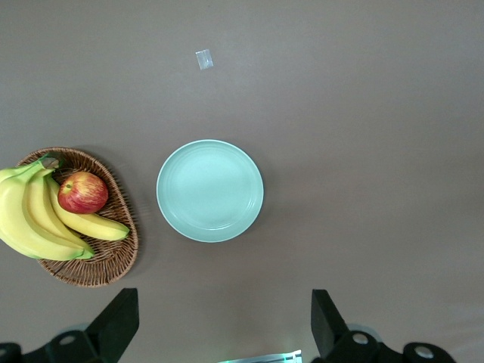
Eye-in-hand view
Operator: In terms of width, is the plate at (209, 184) smaller than 300 millimetres? Return a boolean.
Robot: true
Operator: Taking the brown wicker basket at (113, 260) as the reference point, is the small pale scrap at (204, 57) to the right or to the left in the picture?
Robot: right
Operator: To bring the brown wicker basket at (113, 260) to the plate at (209, 184), should the robot move it toward the left or the right side of the image?
Robot: right
Operator: To drag the small pale scrap across to the brown wicker basket at (113, 260), does it go up or down in the image?
Robot: down
